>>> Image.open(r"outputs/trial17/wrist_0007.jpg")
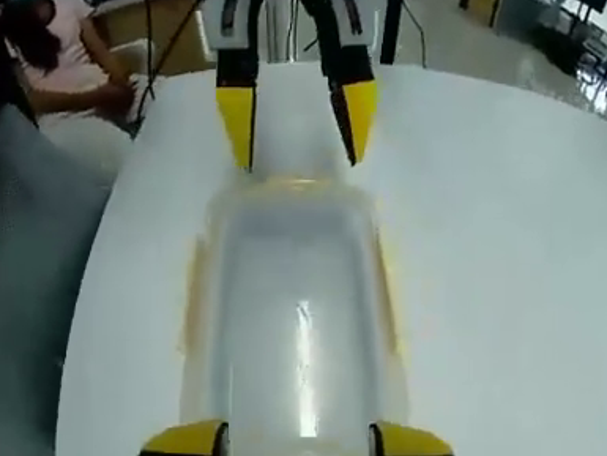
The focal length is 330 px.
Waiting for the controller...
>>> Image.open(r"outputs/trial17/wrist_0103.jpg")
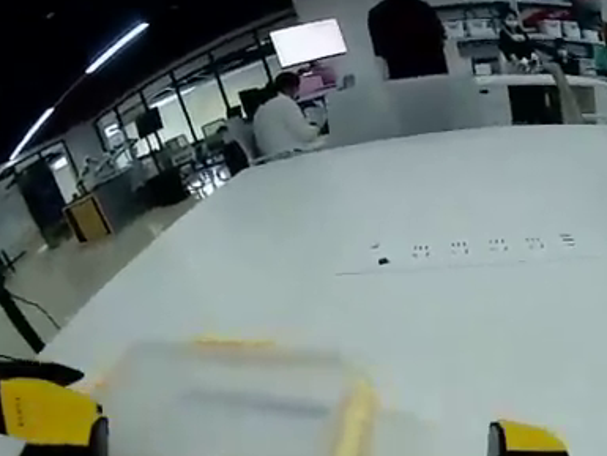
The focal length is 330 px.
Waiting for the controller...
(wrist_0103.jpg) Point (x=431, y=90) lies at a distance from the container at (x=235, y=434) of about 90.5cm.
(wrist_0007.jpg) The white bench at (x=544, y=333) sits 22.6cm from the camera.
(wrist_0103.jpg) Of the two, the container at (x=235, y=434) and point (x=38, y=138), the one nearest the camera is the container at (x=235, y=434).
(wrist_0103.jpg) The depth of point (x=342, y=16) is 401.0cm.
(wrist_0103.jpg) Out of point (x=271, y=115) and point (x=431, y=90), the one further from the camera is point (x=271, y=115).
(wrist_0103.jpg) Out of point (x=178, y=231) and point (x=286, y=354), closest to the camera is point (x=286, y=354).
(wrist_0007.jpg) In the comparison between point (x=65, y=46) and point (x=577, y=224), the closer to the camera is point (x=577, y=224).
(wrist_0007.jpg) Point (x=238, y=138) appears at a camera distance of 17.5cm.
